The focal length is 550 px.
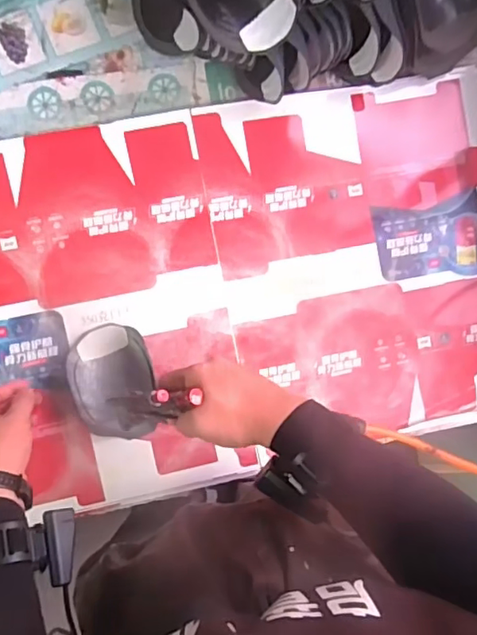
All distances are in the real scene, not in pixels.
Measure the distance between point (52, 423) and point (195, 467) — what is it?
0.623ft

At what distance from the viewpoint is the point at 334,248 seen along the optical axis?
2.460 feet

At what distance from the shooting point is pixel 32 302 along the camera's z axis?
0.680 metres

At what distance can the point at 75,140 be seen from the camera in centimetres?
70.2

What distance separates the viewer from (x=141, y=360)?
2.136ft

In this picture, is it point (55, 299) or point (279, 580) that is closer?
point (279, 580)

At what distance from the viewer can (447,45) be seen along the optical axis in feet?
2.447

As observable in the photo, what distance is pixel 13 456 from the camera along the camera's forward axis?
1.697 feet

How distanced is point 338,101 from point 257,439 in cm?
51.1

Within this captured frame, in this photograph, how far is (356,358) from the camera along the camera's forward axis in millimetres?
744

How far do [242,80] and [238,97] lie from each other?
0.065 feet

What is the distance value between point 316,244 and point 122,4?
0.395 meters

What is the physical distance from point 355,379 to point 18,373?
0.438 metres

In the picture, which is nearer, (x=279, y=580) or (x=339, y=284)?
(x=279, y=580)

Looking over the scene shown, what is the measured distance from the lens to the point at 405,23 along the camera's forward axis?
2.356 feet

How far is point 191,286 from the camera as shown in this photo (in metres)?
0.710

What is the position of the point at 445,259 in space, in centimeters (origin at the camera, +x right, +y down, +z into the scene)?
(28.7, -7.6, 78.4)

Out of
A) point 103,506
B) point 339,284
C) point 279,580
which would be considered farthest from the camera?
point 339,284

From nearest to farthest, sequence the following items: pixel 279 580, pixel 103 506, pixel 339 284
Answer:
pixel 279 580, pixel 103 506, pixel 339 284

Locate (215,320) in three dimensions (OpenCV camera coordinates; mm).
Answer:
(-31, 6, 714)

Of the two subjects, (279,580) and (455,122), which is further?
(455,122)

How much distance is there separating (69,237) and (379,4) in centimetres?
46.4

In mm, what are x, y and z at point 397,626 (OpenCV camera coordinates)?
(94, 184, 309)
